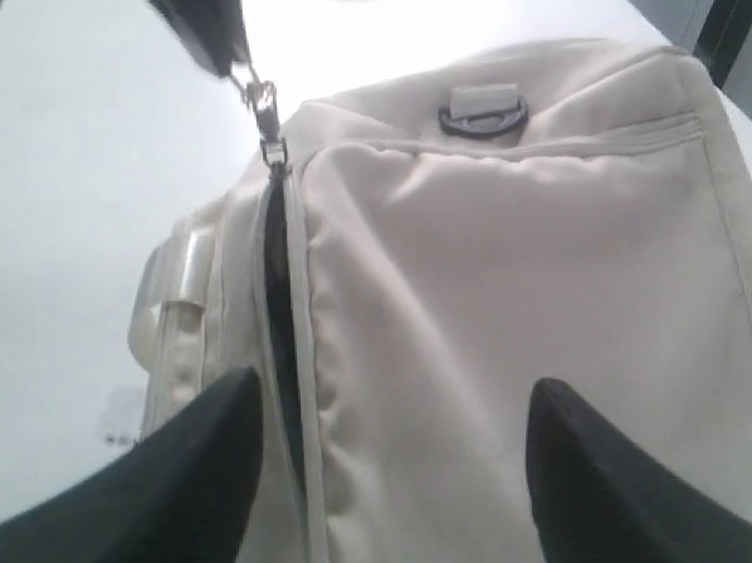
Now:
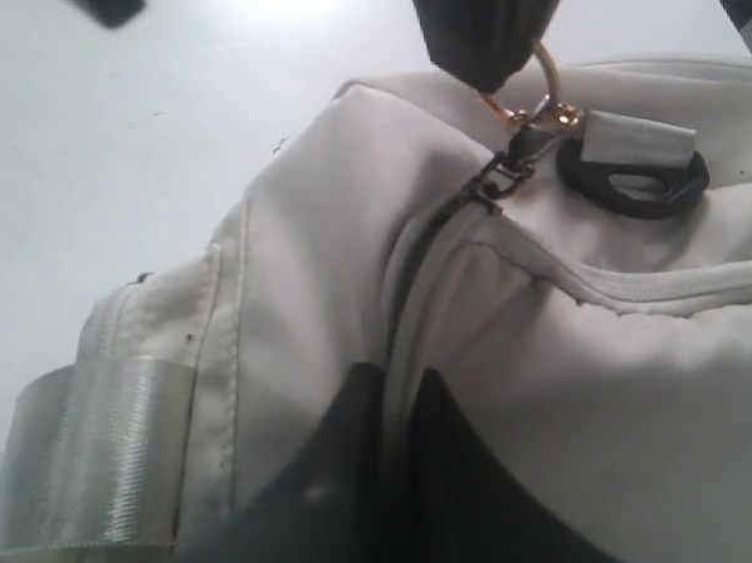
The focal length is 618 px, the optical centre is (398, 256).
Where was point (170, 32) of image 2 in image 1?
[237, 146]
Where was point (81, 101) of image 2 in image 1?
[187, 196]
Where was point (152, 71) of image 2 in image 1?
[228, 170]
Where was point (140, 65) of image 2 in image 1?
[220, 169]
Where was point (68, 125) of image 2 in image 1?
[181, 211]
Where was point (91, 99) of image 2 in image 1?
[193, 194]
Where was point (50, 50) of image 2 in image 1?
[166, 173]
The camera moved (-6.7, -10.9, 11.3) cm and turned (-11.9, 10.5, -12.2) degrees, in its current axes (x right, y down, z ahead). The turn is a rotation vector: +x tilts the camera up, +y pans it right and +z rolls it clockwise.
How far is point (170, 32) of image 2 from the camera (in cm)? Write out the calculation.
Same point in image 1: (237, 146)
Lens distortion: small
Corrected for the turn = (237, 146) rotated by (11.9, -10.5, 12.2) degrees = (139, -56)
Parallax in y = -56 - 32 = -88 px
Pixels from centre = -56 - 256 = -312 px
Depth = (focal length × move down - pixels from centre × move ahead) / parallax = (618 × (-10.9) - (-312) × 11.3) / (-88) = (-6736.2 - (-3525.6)) / (-88) = -3210.6 / (-88) = 36.5 cm
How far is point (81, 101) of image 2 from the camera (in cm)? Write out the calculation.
Same point in image 1: (187, 196)
Lens distortion: small
Corrected for the turn = (187, 196) rotated by (11.9, -10.5, 12.2) degrees = (71, -13)
Parallax in y = -13 - 101 = -114 px
Pixels from centre = -13 - 256 = -269 px
Depth = (focal length × move down - pixels from centre × move ahead) / parallax = (618 × (-10.9) - (-269) × 11.3) / (-114) = (-6736.2 - (-3039.7)) / (-114) = -3696.5 / (-114) = 32.4 cm
